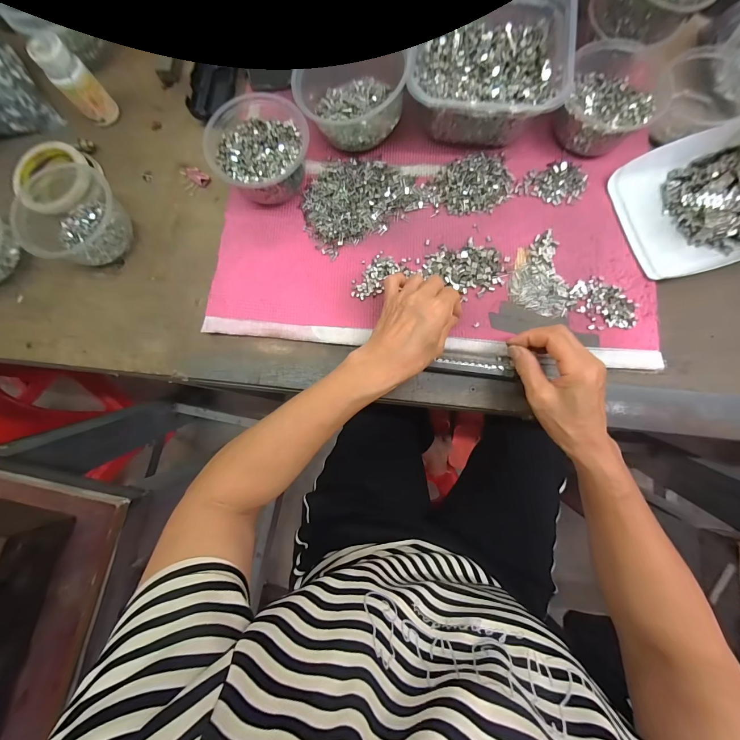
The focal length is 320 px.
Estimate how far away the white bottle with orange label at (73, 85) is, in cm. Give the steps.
Edges: (32, 36), (115, 123)
Actual size ≈ 15.2 cm
Size in pixels = √((115 - 32)² + (123 - 36)²) = 120 px
Depth = focal length · actual size / size in pixels = 320 · 15.2 / 120 = 40.5 cm
